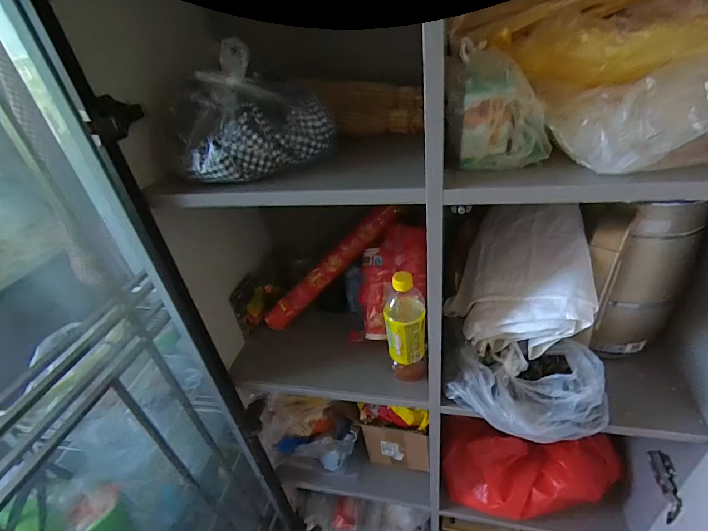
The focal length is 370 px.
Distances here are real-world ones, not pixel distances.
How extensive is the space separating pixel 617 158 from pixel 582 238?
0.20 metres

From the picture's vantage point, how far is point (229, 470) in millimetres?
1352

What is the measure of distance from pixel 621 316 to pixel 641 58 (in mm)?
461

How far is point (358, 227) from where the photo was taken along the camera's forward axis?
2.434ft

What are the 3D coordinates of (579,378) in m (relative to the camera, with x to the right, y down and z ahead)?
(0.332, 0.167, 0.553)

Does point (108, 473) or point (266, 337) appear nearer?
point (266, 337)

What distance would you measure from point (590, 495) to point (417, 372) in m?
0.45

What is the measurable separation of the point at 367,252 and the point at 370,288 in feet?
0.24

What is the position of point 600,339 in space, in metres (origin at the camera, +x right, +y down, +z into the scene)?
(0.436, 0.131, 0.663)

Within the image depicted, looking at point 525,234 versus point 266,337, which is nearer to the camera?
point 525,234

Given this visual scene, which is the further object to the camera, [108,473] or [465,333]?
[108,473]

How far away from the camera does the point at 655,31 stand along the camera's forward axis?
321 mm

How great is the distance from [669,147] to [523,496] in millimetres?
728

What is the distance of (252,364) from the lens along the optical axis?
0.84 meters

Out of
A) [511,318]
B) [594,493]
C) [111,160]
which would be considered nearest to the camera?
[111,160]

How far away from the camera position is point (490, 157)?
0.43 m

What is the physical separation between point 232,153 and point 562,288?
46.2 cm

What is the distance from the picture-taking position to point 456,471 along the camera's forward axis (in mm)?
838

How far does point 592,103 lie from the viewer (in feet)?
1.23

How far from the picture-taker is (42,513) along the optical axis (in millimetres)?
950

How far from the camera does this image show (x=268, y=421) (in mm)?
907

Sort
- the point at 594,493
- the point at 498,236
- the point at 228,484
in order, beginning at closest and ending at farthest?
the point at 498,236 < the point at 594,493 < the point at 228,484

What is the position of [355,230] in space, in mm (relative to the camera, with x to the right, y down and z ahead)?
(4, -69, 746)
